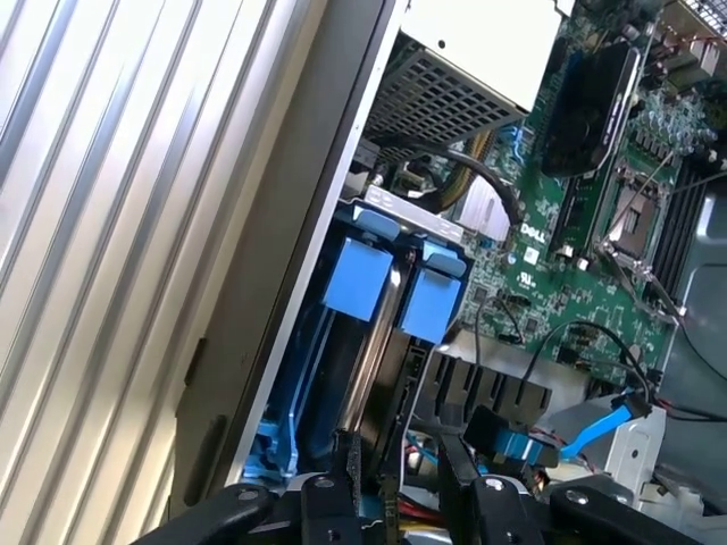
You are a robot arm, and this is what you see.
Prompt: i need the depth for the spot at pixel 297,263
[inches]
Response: 5.7 in from the camera.

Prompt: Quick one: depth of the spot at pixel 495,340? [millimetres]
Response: The camera is 359 mm from the spot at pixel 495,340.

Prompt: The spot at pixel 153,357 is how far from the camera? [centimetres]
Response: Close to 28.8 cm.

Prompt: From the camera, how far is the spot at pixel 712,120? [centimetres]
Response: It's roughly 43.6 cm from the lens.

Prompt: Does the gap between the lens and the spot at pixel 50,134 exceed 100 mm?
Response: Yes.

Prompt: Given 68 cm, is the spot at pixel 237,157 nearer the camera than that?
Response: Yes.

